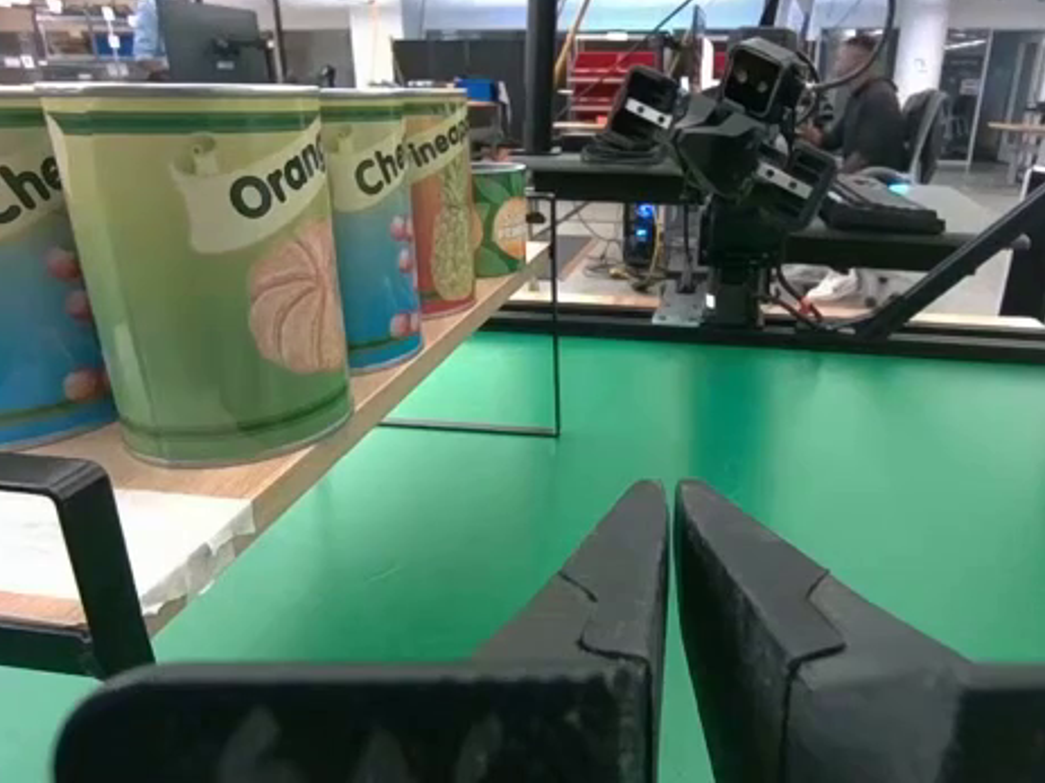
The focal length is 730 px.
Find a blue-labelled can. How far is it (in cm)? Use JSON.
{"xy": [364, 150], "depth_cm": 25.6}
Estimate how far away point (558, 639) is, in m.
0.061
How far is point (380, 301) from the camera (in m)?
0.272
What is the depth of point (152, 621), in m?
0.160
